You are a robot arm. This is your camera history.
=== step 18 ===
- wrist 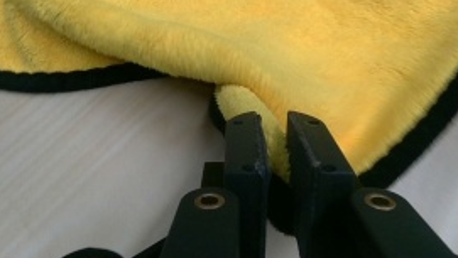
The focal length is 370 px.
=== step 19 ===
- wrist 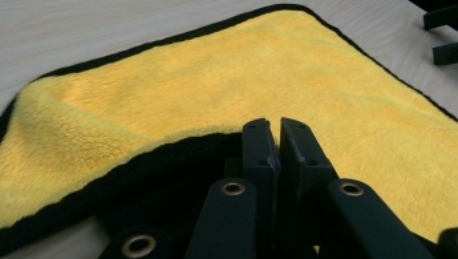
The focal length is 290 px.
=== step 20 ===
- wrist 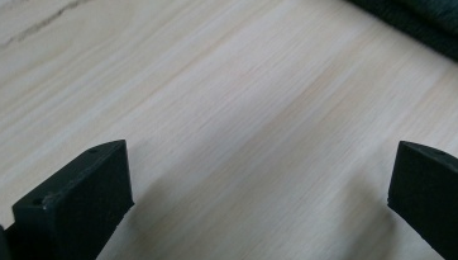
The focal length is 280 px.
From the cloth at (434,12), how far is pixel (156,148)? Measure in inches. 5.5
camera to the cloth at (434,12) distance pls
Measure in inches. 4.8
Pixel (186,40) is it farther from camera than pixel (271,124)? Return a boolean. true
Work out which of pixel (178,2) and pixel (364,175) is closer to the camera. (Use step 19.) pixel (364,175)
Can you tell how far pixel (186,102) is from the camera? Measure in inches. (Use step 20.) 4.8
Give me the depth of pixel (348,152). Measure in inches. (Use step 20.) 4.3
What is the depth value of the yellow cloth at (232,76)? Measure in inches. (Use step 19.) 8.7
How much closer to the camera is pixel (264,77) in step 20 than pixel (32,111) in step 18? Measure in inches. 2.2
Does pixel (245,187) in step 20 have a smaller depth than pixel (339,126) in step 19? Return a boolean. true
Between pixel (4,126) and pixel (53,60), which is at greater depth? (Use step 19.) pixel (53,60)
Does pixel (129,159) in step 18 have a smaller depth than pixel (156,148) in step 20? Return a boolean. false
